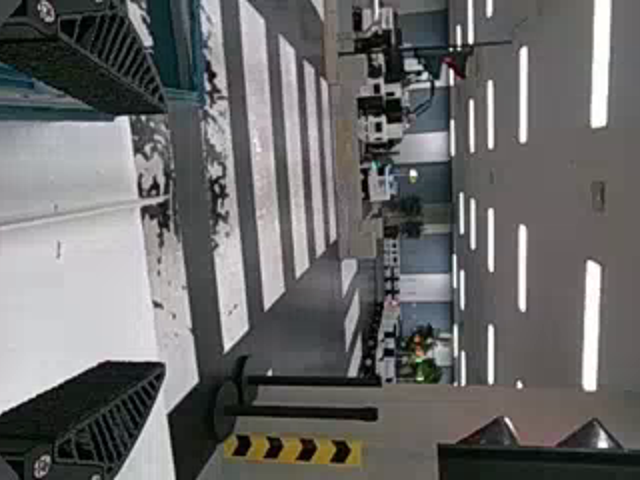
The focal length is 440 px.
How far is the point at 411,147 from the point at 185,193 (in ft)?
40.69

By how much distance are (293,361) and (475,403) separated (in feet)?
5.75

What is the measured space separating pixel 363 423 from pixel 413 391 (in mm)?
527

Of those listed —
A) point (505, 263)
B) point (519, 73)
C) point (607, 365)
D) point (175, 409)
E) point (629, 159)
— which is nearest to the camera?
point (175, 409)

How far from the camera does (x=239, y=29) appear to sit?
2.91 m

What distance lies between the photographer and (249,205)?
9.902 feet

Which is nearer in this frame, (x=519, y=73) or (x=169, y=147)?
(x=169, y=147)

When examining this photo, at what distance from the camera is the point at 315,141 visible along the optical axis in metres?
5.18

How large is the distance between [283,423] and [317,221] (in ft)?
9.44

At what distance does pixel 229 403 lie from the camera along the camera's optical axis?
2478 mm

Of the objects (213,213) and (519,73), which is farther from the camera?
(519,73)

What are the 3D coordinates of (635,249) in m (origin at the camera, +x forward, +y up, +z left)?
(3.059, -0.065, -2.271)

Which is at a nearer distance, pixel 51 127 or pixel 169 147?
pixel 51 127

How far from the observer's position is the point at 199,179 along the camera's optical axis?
2.31m

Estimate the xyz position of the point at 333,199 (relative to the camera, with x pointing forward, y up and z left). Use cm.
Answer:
(631.5, 59.6, -19.0)

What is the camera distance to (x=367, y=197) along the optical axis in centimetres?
925.2

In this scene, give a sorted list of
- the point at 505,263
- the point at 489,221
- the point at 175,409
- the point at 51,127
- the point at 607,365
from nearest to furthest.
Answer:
the point at 51,127
the point at 175,409
the point at 607,365
the point at 505,263
the point at 489,221

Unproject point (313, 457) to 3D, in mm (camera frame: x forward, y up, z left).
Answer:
(2370, -1189, 38)

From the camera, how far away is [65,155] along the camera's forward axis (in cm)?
44.8

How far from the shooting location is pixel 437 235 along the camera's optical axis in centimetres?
1393.5

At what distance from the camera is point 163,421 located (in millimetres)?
597

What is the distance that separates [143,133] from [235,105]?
3.561 feet

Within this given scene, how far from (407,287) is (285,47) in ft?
37.27
